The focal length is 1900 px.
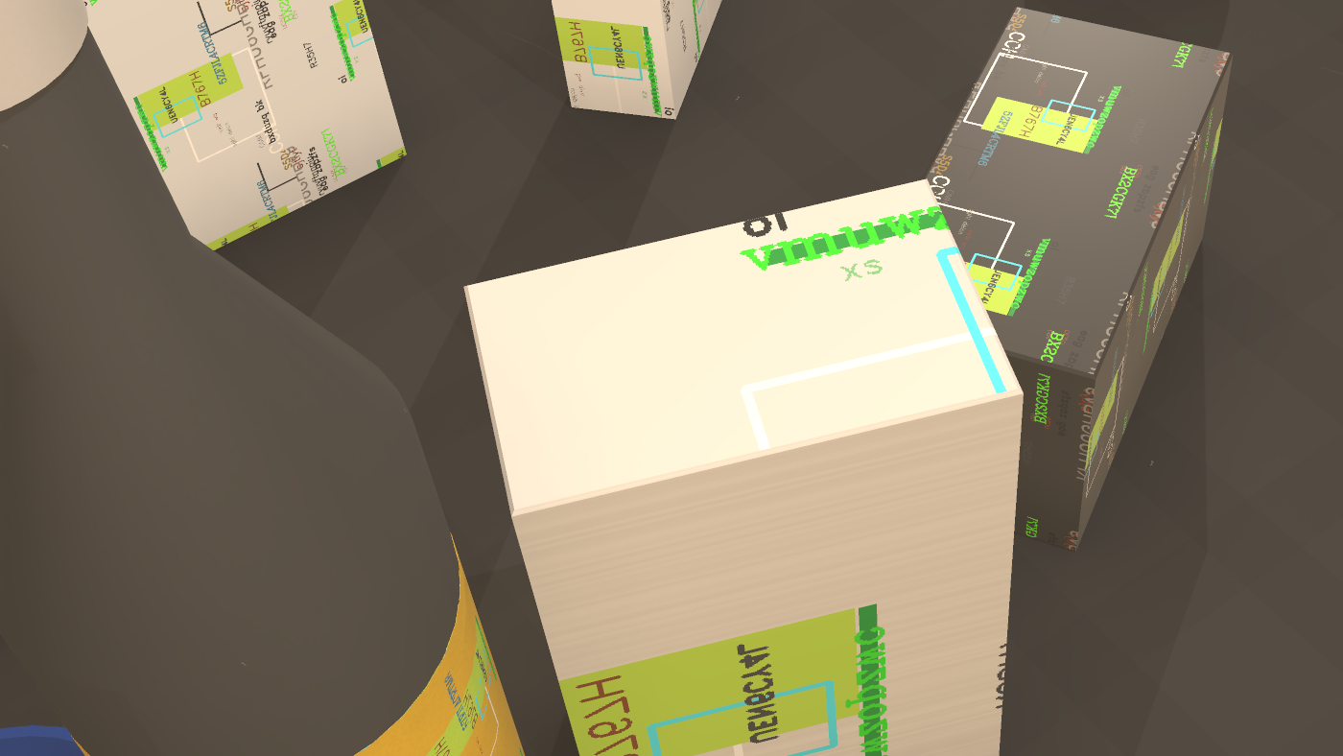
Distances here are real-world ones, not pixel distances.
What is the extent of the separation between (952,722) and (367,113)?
29.4 centimetres

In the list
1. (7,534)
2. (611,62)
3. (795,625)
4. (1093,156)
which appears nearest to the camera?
(7,534)

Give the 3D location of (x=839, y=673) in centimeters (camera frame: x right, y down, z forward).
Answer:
(3.6, 6.4, 41.0)

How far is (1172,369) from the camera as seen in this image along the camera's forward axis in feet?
1.801

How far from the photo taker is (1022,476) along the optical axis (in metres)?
0.498

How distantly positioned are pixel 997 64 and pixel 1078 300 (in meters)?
0.090

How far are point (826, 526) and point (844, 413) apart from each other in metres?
0.029

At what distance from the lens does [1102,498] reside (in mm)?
523

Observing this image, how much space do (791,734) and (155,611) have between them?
179 millimetres

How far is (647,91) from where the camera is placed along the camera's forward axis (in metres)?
0.629

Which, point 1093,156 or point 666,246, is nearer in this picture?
point 666,246

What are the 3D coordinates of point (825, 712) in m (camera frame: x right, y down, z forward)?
(0.034, 0.074, 0.422)

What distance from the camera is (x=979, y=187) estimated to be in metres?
0.499

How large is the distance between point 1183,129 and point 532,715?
0.232 metres

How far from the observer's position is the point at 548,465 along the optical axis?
34.8cm

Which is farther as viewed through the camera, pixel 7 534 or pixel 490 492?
pixel 490 492

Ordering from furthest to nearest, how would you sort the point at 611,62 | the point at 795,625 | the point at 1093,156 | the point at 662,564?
the point at 611,62 > the point at 1093,156 > the point at 795,625 > the point at 662,564

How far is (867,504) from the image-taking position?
1.196ft

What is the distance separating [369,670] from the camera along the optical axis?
31.3 centimetres

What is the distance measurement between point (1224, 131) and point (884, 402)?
304 millimetres

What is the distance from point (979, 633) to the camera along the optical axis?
1.347 feet

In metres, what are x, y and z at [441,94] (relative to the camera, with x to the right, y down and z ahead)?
(-0.080, -0.098, 0.657)

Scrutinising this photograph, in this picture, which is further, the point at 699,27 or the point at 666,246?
the point at 699,27
